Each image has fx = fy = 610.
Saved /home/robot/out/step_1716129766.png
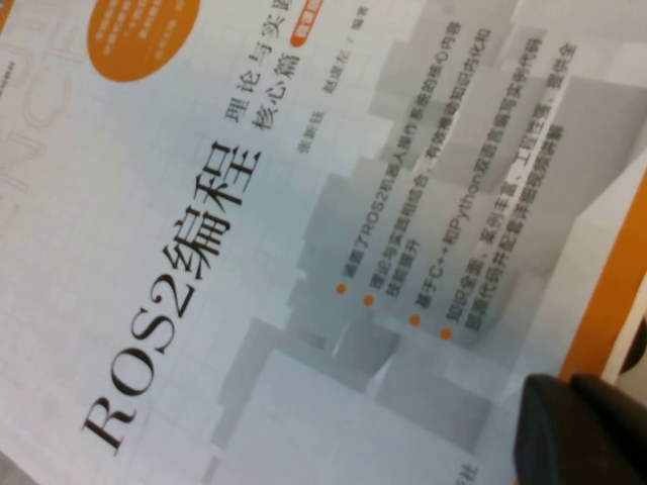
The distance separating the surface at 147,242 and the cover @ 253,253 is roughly 3.9 cm.
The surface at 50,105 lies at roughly 21.5 cm from the camera.
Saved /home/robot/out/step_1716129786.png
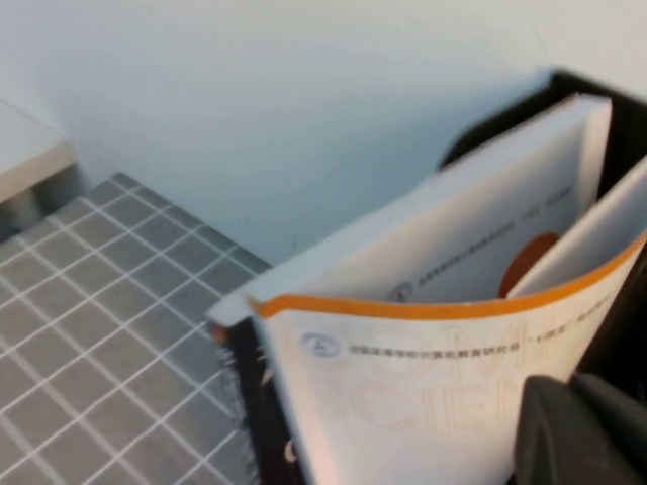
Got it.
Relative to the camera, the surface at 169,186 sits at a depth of 65.8 cm.
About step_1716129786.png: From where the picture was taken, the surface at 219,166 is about 58.1 cm away.
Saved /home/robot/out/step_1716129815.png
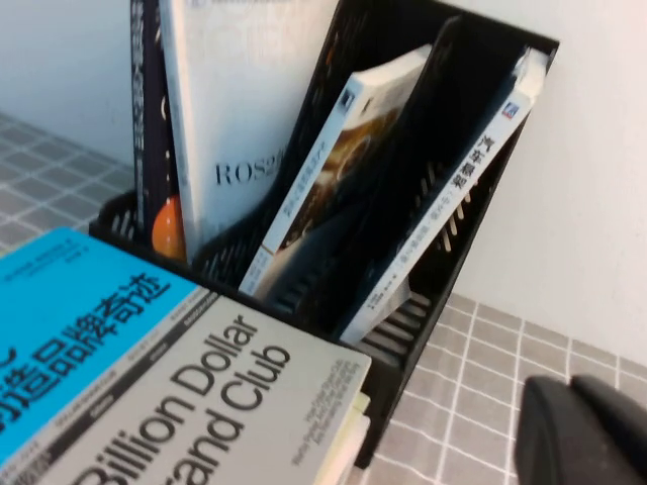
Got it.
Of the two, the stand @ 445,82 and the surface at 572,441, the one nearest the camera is the surface at 572,441.
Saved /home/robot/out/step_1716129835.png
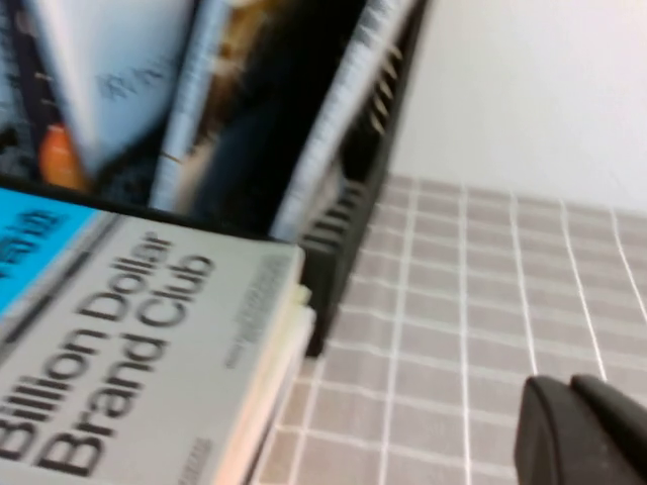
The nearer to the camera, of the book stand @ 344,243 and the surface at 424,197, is the book stand @ 344,243.
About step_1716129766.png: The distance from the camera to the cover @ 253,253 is 17.1 cm.
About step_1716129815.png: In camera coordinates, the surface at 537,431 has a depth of 10.5 cm.
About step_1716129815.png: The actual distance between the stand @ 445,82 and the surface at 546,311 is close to 25.9 cm.
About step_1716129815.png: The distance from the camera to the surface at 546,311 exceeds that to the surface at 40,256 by 23.5 cm.
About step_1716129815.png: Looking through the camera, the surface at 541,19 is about 50.6 cm away.
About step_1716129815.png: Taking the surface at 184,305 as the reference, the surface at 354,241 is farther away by 8.8 cm.
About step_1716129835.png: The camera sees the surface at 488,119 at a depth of 56.9 cm.
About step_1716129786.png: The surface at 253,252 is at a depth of 58.2 cm.
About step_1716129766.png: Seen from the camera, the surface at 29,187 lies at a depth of 21.1 cm.
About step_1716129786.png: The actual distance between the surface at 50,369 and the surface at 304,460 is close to 30.8 cm.
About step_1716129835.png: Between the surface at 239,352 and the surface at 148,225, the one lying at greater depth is the surface at 148,225.
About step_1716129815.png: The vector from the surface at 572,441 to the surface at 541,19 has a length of 49.3 cm.
